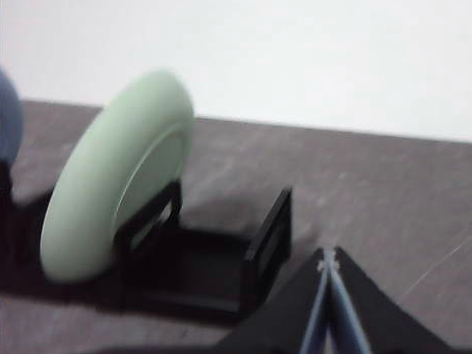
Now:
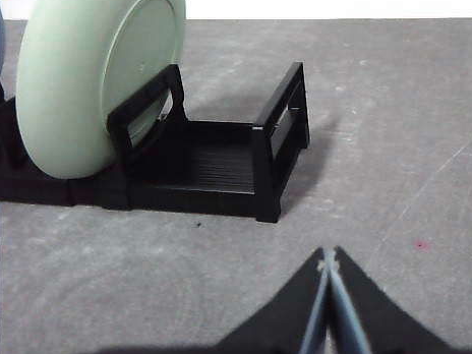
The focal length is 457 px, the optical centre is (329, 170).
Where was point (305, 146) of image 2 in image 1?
[287, 259]
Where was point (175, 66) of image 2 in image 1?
[177, 183]
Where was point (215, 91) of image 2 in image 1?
[207, 193]
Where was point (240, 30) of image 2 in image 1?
[234, 131]
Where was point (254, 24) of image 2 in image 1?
[247, 127]
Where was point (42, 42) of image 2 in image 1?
[77, 175]
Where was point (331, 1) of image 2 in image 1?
[318, 113]
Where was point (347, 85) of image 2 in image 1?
[328, 199]
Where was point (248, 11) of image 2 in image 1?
[243, 114]
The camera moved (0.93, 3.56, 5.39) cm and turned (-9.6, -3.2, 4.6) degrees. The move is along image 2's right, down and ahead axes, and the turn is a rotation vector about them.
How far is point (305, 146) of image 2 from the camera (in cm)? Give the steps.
In image 1: (287, 259)
Lens distortion: small
Corrected for the turn = (287, 259) rotated by (9.6, 3.2, -4.6) degrees = (317, 183)
Parallax in y = 183 - 146 = 37 px
Pixels from centre = 183 - 170 = 13 px
Depth = (focal length * move down - pixels from centre * move ahead) / parallax = (457 * 3.56 - 13 * 5.39) / 37 = (1626.92 - 70.07) / 37 = 1556.85 / 37 = 42.1 cm
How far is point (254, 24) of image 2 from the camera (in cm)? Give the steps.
In image 1: (247, 127)
Lens distortion: small
Corrected for the turn = (247, 127) rotated by (9.6, 3.2, -4.6) degrees = (265, 54)
Parallax in y = 54 - 24 = 30 px
Pixels from centre = 54 - 170 = -116 px
Depth = (focal length * move down - pixels from centre * move ahead) / parallax = (457 * 3.56 - (-116) * 5.39) / 30 = (1626.92 - (-625.24)) / 30 = 2252.16 / 30 = 75.1 cm
